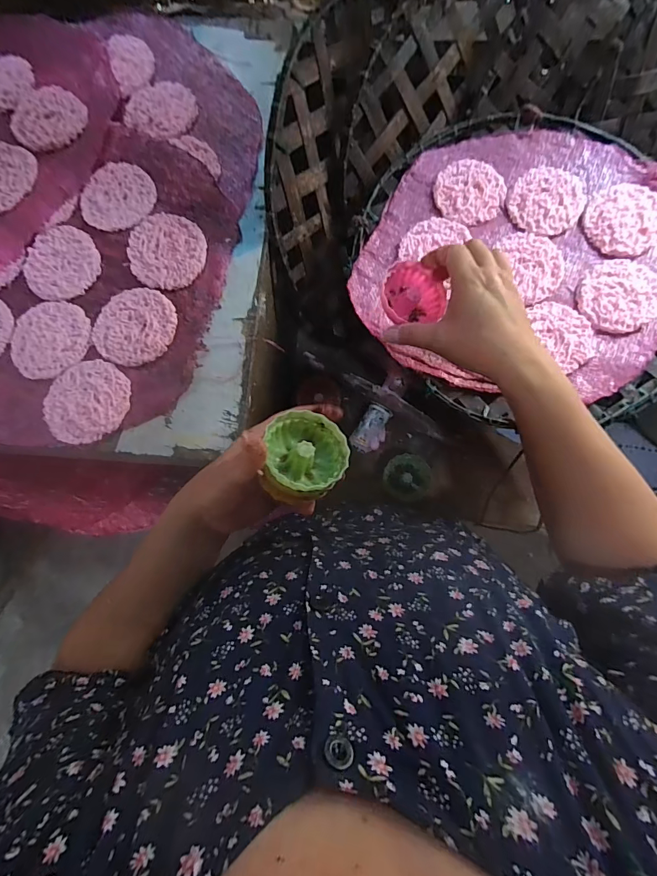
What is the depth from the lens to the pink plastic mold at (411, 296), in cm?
36.9
